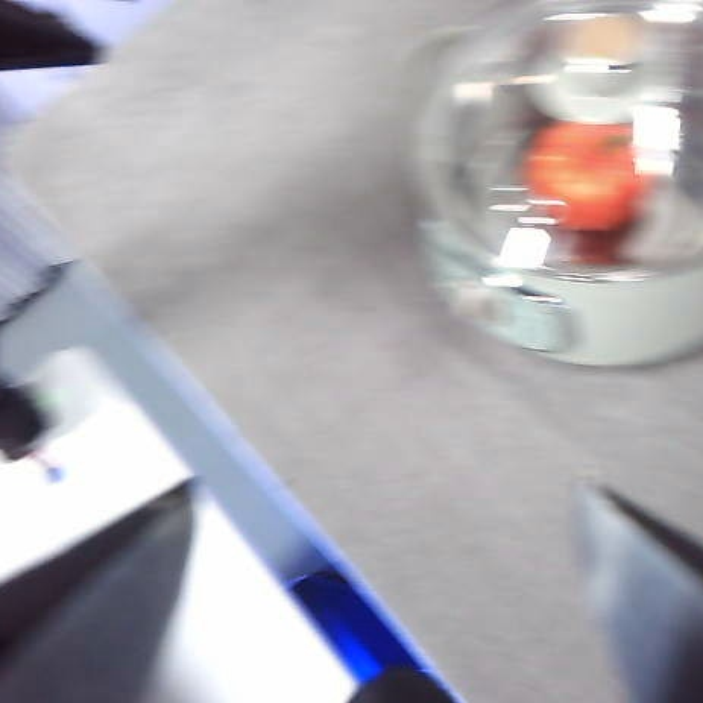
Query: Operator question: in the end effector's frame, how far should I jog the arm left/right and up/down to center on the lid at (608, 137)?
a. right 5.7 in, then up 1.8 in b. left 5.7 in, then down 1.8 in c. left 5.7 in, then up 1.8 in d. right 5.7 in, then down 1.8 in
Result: a
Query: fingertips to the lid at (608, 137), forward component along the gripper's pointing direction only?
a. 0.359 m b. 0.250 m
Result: a
